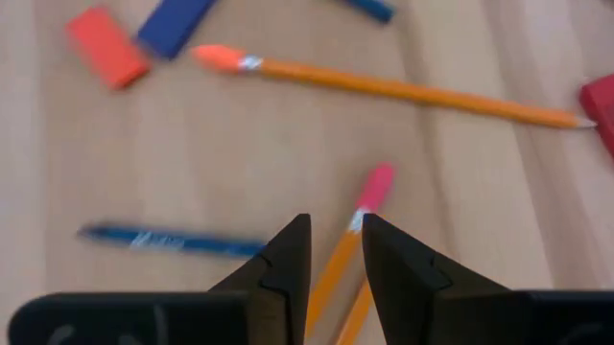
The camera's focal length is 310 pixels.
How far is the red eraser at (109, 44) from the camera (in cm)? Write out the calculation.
True span: about 2.3 cm
Endpoints: (89, 61), (125, 33)
Span in pixels = sqrt((125 - 89)^2 + (61 - 33)^2) = 46 px
Depth = focal length * true span / span in pixels = 310 * 2.3 / 46 = 15.5 cm
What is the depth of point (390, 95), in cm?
15.7
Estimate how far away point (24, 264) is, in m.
0.144
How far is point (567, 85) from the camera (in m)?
0.161
